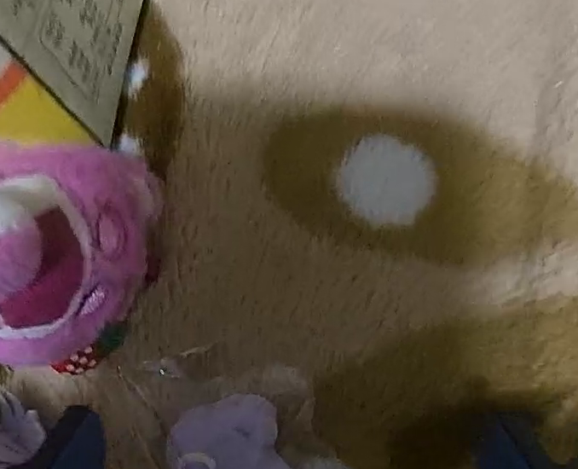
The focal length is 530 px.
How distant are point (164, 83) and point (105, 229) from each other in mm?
63

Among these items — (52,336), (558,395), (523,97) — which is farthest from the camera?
(523,97)

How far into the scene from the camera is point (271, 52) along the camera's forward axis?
0.468 feet

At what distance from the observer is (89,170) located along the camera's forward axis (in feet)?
0.315

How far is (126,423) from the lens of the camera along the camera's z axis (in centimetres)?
12.1

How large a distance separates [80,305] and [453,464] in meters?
0.090

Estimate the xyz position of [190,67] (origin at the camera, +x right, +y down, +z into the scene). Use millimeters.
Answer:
(-28, -48, 144)

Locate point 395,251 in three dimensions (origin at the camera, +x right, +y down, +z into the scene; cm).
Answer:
(2.6, 0.4, 12.5)

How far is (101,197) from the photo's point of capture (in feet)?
0.316

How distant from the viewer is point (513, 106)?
13.2 centimetres

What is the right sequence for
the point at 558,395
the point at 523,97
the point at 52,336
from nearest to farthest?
the point at 52,336, the point at 558,395, the point at 523,97

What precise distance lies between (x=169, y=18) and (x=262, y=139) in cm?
5.3

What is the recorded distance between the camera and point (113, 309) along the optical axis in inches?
4.08

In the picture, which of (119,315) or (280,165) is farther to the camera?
(280,165)

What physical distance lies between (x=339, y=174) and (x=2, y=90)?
8.2 centimetres

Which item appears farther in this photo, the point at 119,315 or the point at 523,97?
the point at 523,97

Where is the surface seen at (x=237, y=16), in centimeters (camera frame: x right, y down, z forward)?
(-1.5, -6.5, 14.7)

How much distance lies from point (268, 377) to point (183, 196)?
5.1 cm

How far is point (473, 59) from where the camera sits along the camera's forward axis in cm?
13.6

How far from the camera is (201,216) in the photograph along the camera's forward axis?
132 millimetres

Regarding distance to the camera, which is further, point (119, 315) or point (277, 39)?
point (277, 39)

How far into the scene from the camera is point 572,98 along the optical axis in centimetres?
13.0
